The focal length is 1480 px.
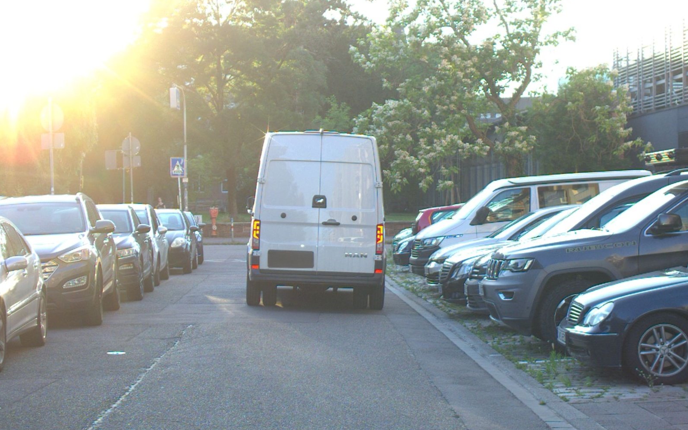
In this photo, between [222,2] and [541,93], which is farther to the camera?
[222,2]

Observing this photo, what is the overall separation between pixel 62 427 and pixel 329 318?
33.8ft

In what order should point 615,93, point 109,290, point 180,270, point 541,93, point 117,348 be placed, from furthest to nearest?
point 615,93 → point 541,93 → point 180,270 → point 109,290 → point 117,348

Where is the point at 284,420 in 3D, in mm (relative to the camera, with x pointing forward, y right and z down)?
(10365, -416, 1424)

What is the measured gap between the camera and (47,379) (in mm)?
12837

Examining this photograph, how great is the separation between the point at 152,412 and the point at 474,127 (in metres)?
52.8

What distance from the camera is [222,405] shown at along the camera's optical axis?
11.1m

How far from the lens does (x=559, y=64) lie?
2503 inches

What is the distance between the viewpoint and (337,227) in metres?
20.8

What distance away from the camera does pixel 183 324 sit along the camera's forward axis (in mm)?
18757

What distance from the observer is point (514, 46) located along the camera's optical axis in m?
59.5

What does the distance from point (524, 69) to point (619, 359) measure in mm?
48639

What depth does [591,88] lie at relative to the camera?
61108mm

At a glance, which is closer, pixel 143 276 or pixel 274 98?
pixel 143 276

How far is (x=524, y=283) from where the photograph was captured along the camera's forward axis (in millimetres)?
15136

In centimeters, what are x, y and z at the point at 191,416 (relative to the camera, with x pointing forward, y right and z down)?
(1044, -107, 141)

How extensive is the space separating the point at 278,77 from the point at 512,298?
210 feet

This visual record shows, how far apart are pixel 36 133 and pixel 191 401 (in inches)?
1188

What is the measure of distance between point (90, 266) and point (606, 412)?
27.9 feet

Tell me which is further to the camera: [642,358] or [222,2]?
[222,2]

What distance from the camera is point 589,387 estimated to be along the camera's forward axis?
1284 cm

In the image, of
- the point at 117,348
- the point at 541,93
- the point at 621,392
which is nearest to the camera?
the point at 621,392

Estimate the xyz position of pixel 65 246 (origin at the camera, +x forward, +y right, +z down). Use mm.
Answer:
(18377, -3457, 387)
